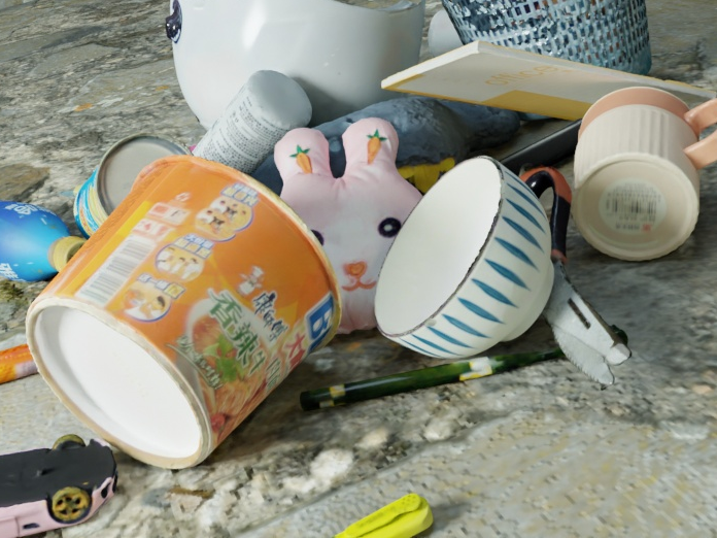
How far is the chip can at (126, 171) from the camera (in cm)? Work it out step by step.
Edges: (76, 224), (175, 142)
True size across the line of sight ≈ 9.5 cm
Size in pixels = √((175 - 76)² + (224 - 142)²) = 129 px
Focal length ≈ 950 px
Depth = focal length × true size / size in pixels = 950 × 9.5 / 129 = 70.0 cm
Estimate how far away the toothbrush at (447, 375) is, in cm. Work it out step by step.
Edges: (300, 402), (561, 350)
True size across the line of sight ≈ 14.9 cm
Size in pixels = √((561 - 300)² + (402 - 350)²) = 266 px
Depth = focal length × true size / size in pixels = 950 × 14.9 / 266 = 53.2 cm
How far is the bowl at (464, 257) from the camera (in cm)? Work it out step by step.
Edges: (469, 159), (469, 357)
True size across the line of sight ≈ 11.2 cm
Size in pixels = 357 - 159 = 198 px
Depth = focal length × true size / size in pixels = 950 × 11.2 / 198 = 53.7 cm
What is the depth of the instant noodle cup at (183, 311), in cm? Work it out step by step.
Edges: (72, 413), (285, 202)
True size across the line of sight ≈ 16.7 cm
Size in pixels = √((285 - 72)² + (413 - 202)²) = 300 px
Depth = focal length × true size / size in pixels = 950 × 16.7 / 300 = 52.9 cm
